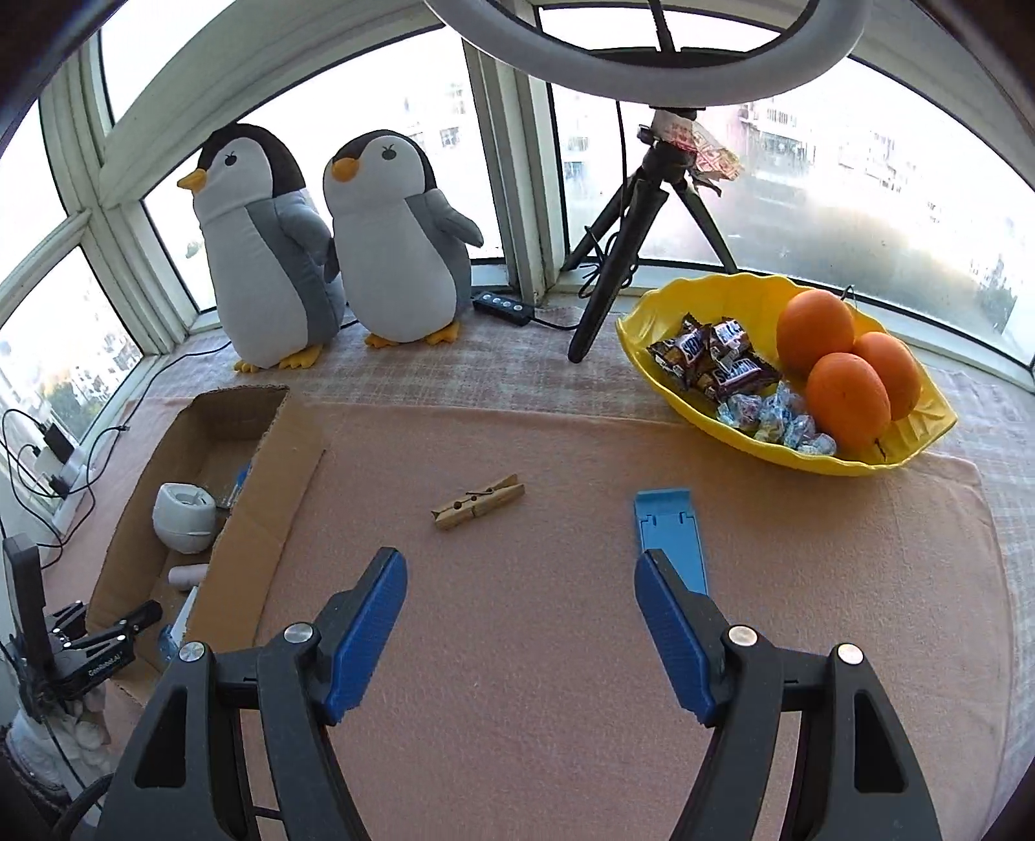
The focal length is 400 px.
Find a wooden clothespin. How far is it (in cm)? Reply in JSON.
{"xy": [476, 503], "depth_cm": 24.4}
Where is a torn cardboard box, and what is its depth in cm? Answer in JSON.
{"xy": [253, 422], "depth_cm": 31.0}
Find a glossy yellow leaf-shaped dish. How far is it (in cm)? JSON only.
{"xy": [752, 299], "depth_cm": 30.6}
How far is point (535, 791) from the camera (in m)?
0.146
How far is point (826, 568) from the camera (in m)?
0.188
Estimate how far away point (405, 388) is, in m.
0.344
